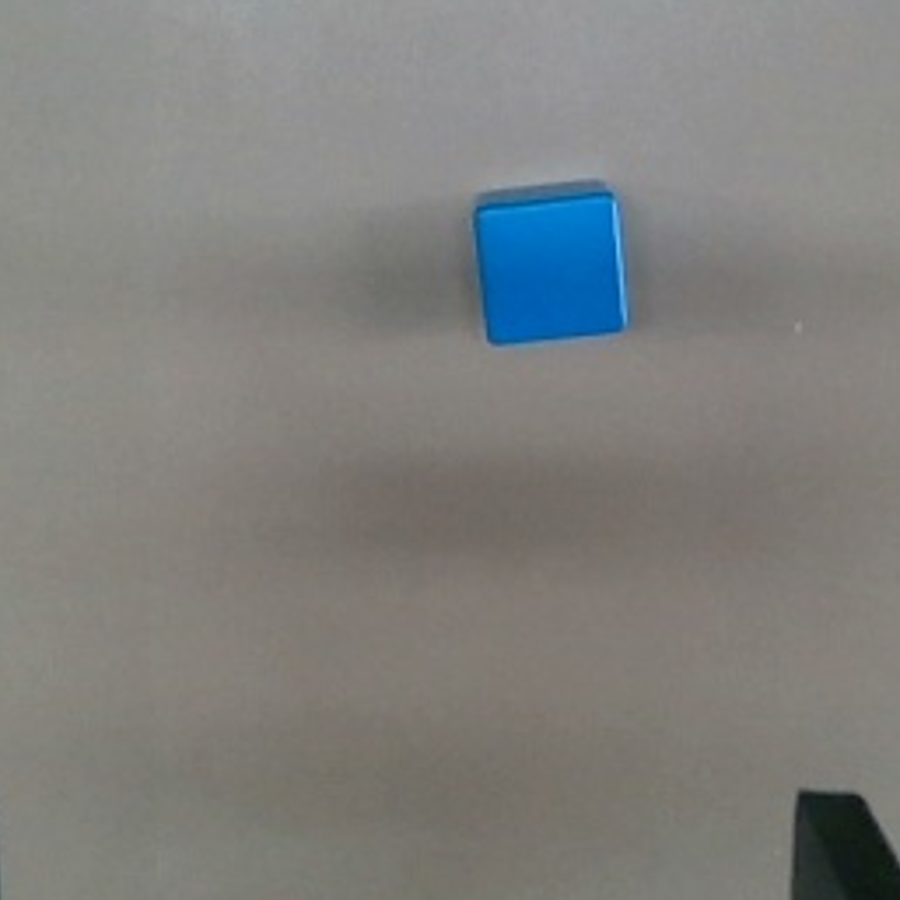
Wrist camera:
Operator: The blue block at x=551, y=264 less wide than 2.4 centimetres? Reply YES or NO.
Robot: NO
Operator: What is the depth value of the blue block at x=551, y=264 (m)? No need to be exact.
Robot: 0.48 metres
